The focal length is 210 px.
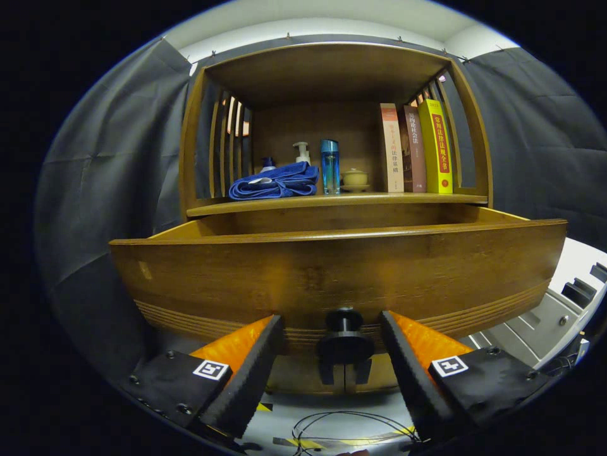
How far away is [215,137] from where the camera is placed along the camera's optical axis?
1.387 feet

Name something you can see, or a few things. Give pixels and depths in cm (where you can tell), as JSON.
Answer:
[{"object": "white pump bottle", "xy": [301, 152], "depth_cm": 60.8}, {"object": "black round knob", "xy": [344, 342]}, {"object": "blue bottle", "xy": [330, 166], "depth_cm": 58.6}, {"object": "small lidded cup", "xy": [355, 178], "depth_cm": 55.3}, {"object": "folded blue towel", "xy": [275, 182], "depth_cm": 41.2}, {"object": "wooden drawer", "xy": [336, 272], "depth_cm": 14.2}]

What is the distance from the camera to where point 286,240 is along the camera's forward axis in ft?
0.47

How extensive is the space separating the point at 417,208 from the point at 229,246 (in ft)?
1.24

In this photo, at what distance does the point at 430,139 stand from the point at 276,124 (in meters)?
0.50

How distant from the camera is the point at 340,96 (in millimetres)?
552

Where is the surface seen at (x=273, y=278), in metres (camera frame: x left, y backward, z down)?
(0.023, -0.151, 0.043)

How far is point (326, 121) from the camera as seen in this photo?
61.0 cm

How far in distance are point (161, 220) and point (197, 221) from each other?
2.362 ft

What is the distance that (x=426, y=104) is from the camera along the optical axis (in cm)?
34.9

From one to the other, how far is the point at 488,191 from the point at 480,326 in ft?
0.87

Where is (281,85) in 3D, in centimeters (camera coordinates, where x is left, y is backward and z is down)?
(8.3, -46.1, -47.3)

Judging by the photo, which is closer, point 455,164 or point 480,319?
point 480,319

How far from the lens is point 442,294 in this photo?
5.33 inches

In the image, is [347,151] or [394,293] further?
[347,151]

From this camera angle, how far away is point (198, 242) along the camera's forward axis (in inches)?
6.07

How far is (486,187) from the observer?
0.25 meters

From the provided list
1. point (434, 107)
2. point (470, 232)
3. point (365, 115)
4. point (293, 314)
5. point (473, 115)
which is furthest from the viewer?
point (365, 115)
